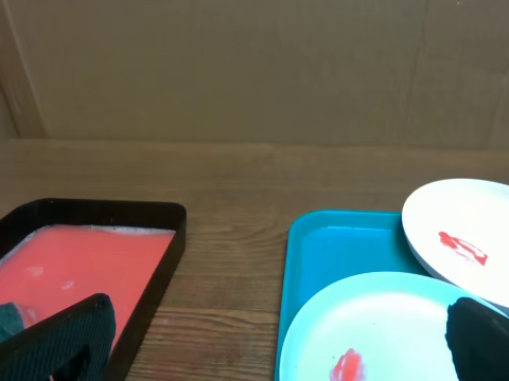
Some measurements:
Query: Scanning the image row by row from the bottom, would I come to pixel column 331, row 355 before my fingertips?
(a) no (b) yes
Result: (b)
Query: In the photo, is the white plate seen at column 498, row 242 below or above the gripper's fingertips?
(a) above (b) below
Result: (a)
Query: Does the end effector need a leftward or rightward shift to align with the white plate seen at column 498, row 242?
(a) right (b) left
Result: (a)
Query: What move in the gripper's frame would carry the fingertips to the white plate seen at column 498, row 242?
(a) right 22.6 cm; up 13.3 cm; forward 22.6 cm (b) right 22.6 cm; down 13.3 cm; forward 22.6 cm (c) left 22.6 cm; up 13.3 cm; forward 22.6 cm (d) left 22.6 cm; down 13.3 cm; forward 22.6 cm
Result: (b)
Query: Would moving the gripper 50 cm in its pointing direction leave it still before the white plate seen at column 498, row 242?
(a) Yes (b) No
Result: (b)
